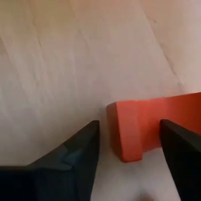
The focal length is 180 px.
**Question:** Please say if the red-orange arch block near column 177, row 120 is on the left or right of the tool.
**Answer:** right

